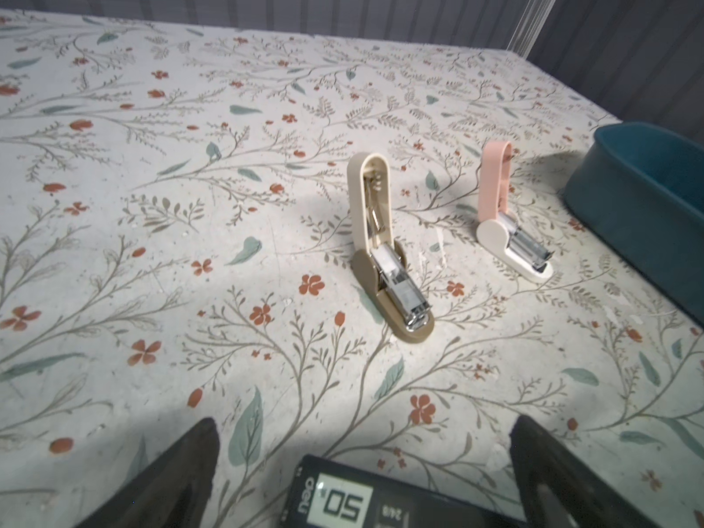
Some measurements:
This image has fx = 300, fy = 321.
Prompt: Is the pink stapler closer to the image's left edge than to its right edge?
(A) no
(B) yes
Response: A

Prompt: Stitching this image onto the left end of a panorama, would the blue bin at (x=691, y=218) sit nearer the stitch line than the far edge?
(A) yes
(B) no
Response: A

